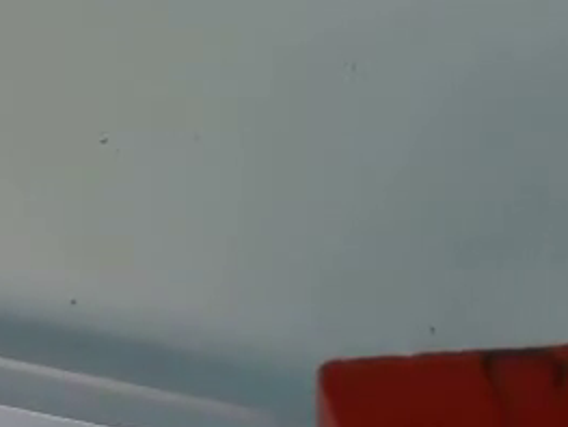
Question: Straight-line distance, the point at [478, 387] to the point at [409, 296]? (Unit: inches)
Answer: 7.4 in

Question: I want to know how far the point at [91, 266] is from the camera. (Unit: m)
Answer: 0.306 m

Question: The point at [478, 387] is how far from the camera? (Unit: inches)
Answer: 4.8 in

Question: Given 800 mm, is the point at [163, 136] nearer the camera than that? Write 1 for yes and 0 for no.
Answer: 1

